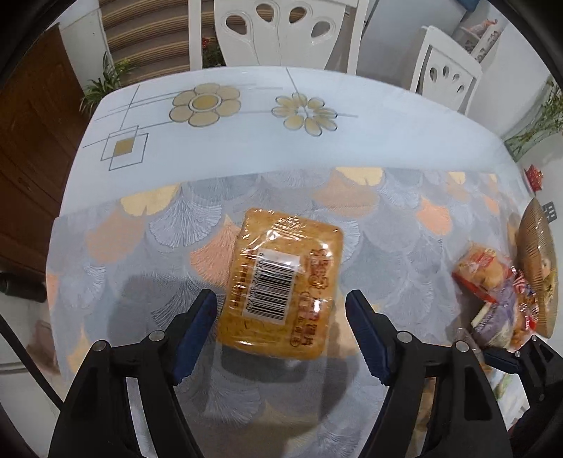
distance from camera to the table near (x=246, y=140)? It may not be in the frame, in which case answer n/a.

19.3 centimetres

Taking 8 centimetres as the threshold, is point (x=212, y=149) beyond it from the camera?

yes

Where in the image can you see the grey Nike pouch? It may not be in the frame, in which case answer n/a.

n/a

